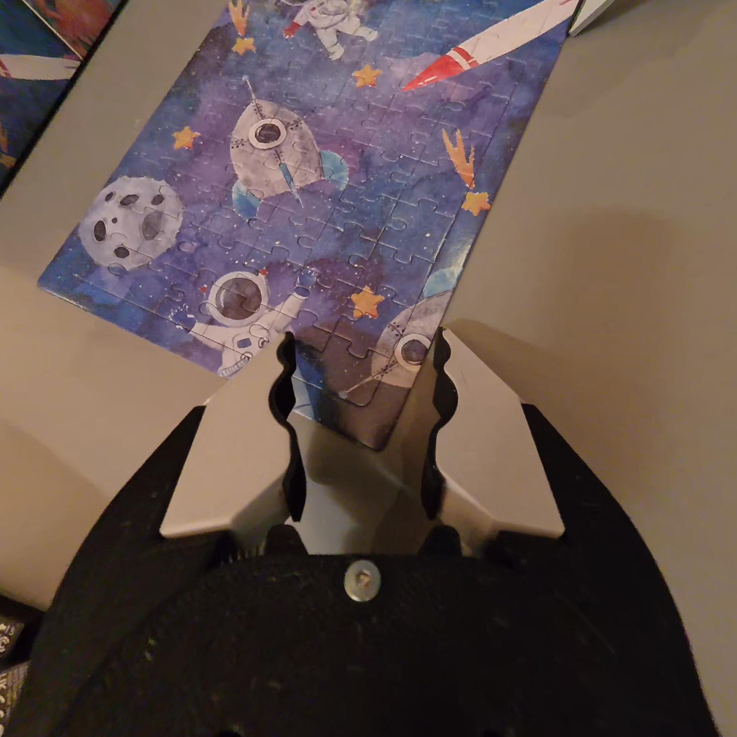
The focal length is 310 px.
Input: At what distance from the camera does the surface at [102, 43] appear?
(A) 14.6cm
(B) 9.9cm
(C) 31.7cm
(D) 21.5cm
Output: D
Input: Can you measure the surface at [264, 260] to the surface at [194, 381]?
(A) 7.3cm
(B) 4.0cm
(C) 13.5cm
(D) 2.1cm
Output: A
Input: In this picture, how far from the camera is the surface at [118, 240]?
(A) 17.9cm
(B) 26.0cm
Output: A
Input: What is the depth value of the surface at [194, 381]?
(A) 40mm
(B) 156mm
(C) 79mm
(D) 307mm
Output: B
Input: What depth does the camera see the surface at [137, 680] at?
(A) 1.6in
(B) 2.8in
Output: A
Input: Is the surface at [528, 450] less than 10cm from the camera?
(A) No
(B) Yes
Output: B
